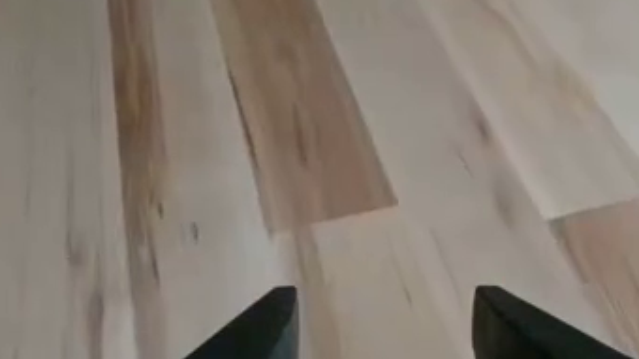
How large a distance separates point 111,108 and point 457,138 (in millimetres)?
129

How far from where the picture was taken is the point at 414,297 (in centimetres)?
18.0

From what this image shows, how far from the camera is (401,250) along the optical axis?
191 millimetres

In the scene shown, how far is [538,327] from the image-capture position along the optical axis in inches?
3.31

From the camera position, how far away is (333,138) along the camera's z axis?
0.221 m

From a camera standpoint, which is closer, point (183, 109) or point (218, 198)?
point (218, 198)

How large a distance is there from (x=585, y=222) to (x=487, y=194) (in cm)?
3.2

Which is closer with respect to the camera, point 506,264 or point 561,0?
point 506,264

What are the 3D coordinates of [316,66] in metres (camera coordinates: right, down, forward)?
(-0.001, -0.045, 0.245)

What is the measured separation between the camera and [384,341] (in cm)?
17.2

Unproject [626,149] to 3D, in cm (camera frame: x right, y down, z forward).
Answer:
(11.0, -1.1, 21.4)

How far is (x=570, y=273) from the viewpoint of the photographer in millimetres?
183

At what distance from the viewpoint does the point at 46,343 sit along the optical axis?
6.90 inches

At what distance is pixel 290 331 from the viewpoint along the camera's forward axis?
9.0 cm

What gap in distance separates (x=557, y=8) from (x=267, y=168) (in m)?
0.149

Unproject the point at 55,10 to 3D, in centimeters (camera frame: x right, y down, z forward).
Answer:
(-11.5, -7.3, 27.2)

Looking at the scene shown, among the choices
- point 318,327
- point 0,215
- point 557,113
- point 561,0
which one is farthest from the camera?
point 561,0

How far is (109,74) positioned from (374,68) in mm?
105

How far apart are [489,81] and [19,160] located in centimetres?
17.6

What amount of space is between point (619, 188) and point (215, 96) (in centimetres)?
14.9

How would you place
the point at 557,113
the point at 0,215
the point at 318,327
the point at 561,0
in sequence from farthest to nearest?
the point at 561,0
the point at 557,113
the point at 0,215
the point at 318,327

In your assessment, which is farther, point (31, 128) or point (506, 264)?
point (31, 128)

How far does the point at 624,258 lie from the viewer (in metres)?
0.186
